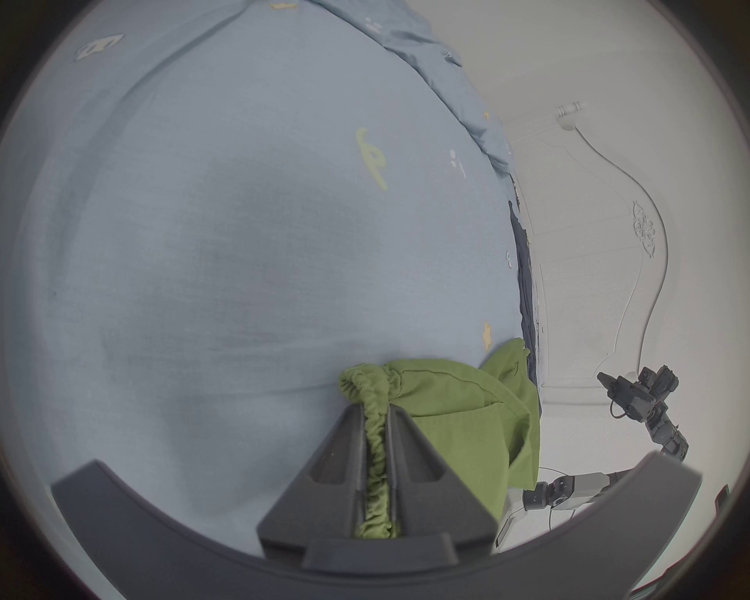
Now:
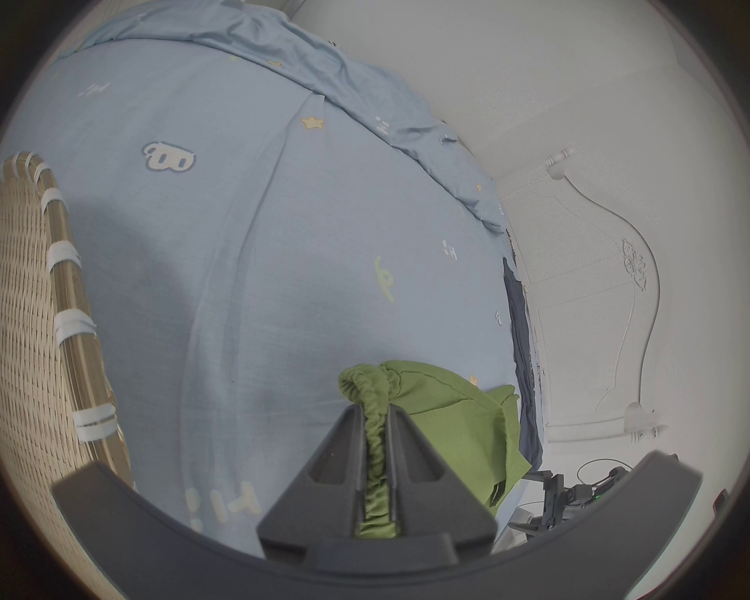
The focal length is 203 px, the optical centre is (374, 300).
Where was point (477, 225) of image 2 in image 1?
[483, 158]
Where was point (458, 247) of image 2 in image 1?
[465, 166]
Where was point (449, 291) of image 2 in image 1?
[459, 208]
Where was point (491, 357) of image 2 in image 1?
[503, 302]
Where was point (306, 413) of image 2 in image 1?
[198, 373]
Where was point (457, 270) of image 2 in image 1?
[466, 189]
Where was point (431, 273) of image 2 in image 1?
[437, 178]
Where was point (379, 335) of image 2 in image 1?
[361, 234]
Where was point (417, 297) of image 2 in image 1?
[421, 198]
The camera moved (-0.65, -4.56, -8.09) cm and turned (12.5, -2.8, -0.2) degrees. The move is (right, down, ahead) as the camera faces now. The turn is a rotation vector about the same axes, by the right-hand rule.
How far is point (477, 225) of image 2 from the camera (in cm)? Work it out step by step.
In image 1: (483, 158)
Lens distortion: too large to triangulate
Depth ≈ 57.6 cm
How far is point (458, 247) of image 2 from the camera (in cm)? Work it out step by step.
In image 1: (465, 166)
Lens distortion: too large to triangulate
Depth ≈ 39.6 cm
